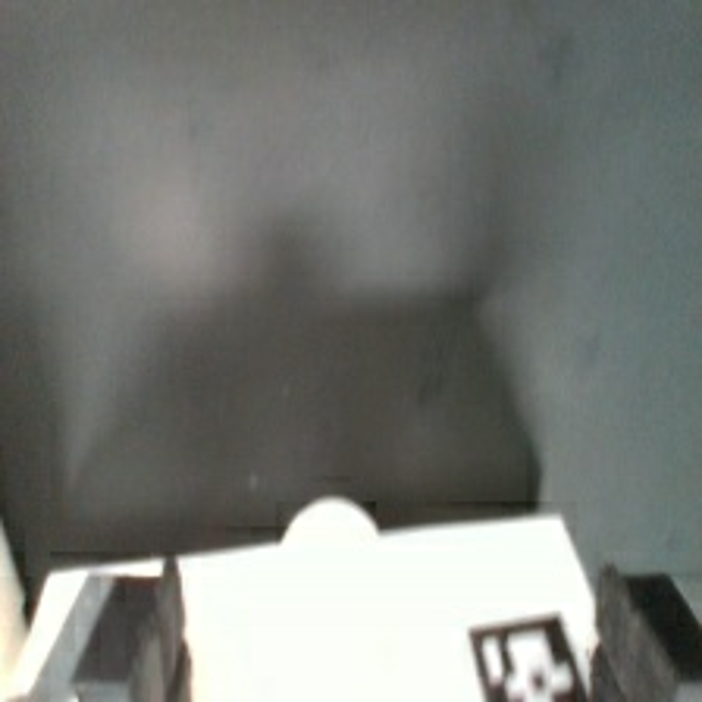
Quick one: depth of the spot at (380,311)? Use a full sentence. The spot at (380,311) has a depth from the camera of 10.0cm.
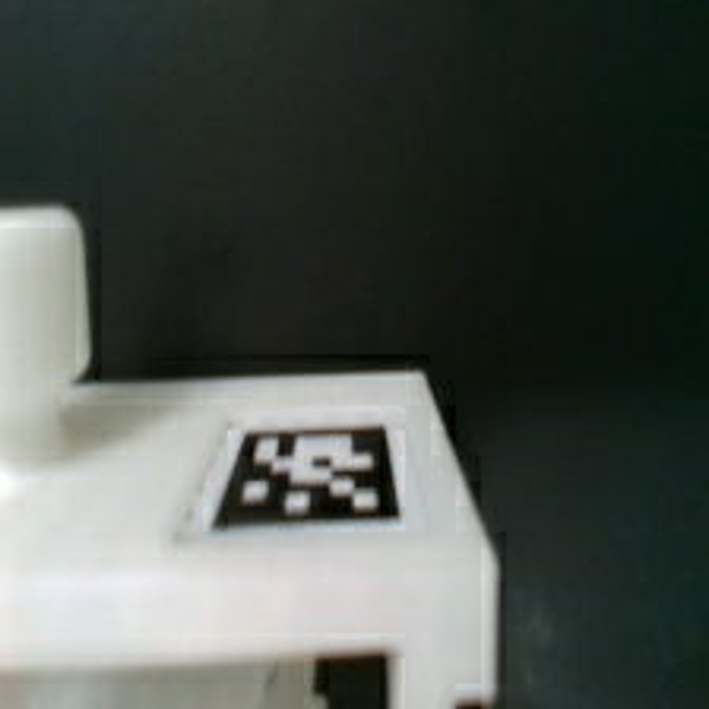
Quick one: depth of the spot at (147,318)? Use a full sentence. The spot at (147,318) has a depth from the camera of 9.1cm.
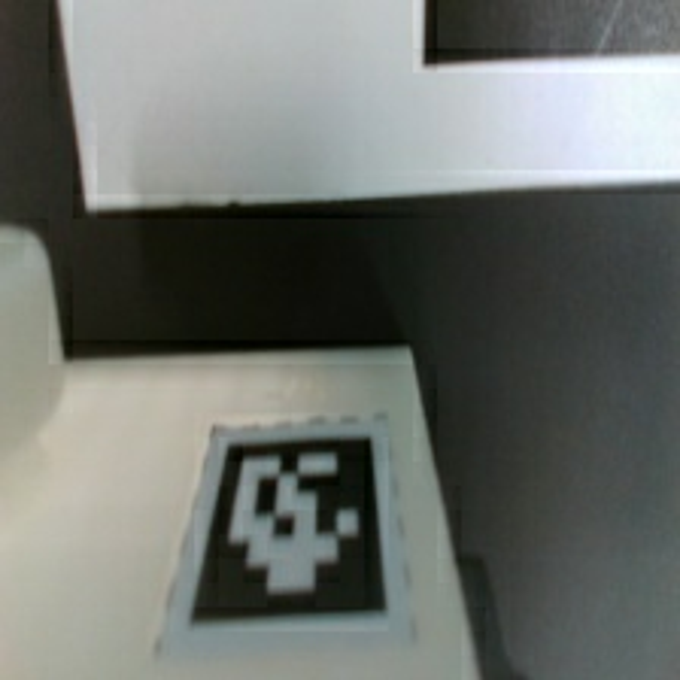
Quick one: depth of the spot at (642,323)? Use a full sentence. The spot at (642,323) has a depth from the camera of 8.2cm.
